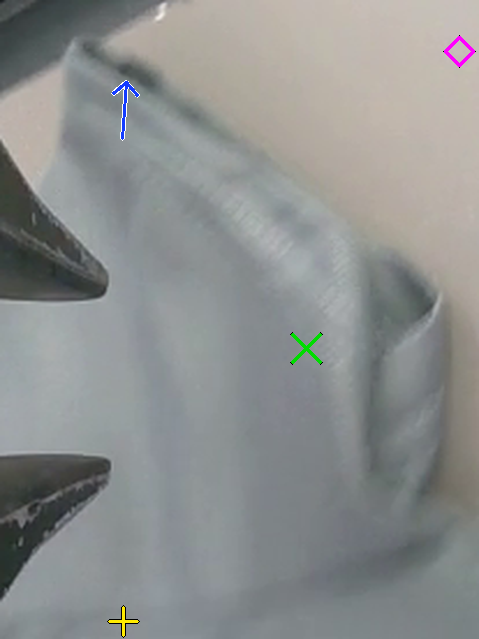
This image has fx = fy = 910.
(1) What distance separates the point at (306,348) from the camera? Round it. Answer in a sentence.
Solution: The photo places the point at (306,348) at a depth of 21 cm.
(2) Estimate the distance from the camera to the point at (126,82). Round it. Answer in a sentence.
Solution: The depth of the point at (126,82) is 24 cm.
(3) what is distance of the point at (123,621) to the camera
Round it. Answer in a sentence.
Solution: Measured from the camera, the point at (123,621) is 22 cm away.
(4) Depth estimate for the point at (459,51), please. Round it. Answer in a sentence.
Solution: The point at (459,51) lies at roughly 20 cm from the camera.
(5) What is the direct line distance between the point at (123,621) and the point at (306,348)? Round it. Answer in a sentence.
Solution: The vector from the point at (123,621) to the point at (306,348) has a length of 8 cm.
